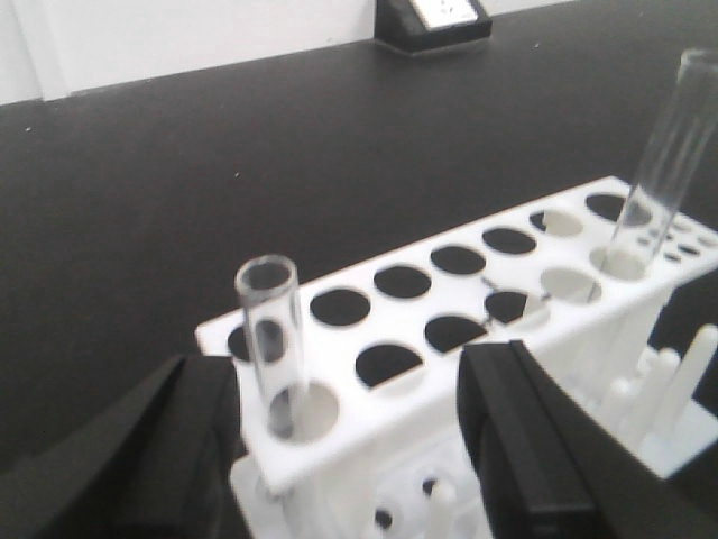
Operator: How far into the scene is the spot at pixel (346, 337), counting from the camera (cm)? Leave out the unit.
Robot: 19.7
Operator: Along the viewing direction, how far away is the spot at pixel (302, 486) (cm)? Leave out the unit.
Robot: 18.9
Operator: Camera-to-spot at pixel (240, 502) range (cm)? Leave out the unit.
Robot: 24.4
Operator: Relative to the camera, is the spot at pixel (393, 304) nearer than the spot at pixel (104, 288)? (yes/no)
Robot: Yes
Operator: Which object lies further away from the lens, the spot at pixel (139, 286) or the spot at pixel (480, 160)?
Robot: spot at pixel (480, 160)
